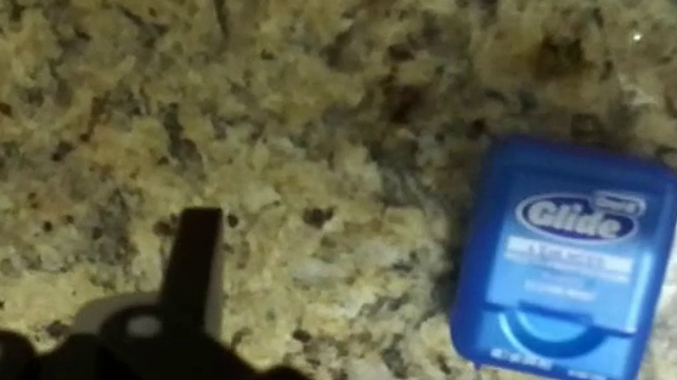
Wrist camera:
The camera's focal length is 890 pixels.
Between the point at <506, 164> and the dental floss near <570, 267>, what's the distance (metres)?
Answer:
0.025 meters.
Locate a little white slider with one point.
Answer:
Not in frame.
